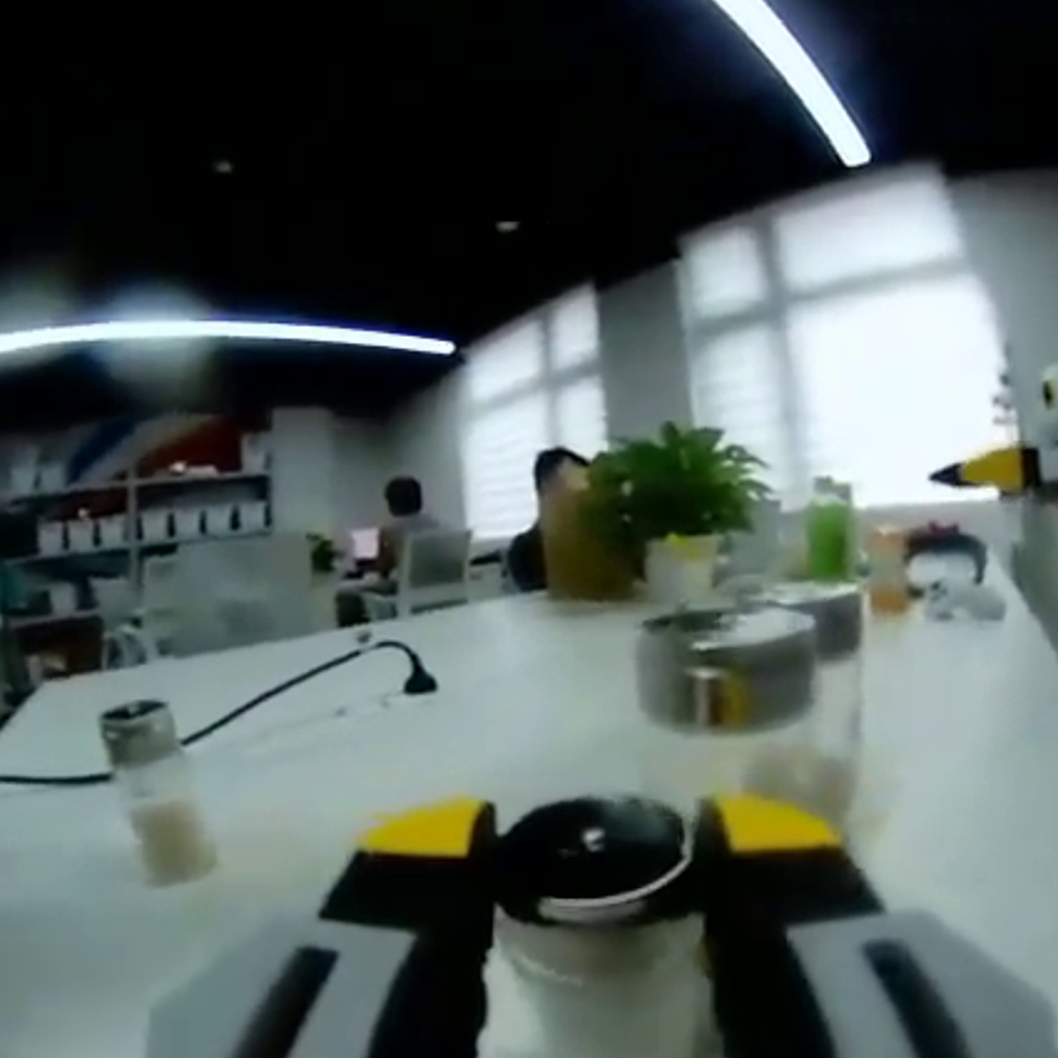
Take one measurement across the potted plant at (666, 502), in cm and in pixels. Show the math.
Physical size ~ 29.3 cm
Opposite edges: (596, 461), (720, 535)
Size in pixels = sqrt((720 - 596)**2 + (535 - 461)**2) = 144 px
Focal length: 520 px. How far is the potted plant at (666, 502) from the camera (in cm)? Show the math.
Depth = focal length * physical size / size in pixels = 520 * 29.3 / 144 = 105.8 cm
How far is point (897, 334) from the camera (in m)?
1.989
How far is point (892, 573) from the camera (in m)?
0.695
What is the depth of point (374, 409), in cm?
508.1
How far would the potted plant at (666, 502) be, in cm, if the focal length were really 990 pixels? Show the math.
Depth = focal length * physical size / size in pixels = 990 * 29.3 / 144 = 201.4 cm
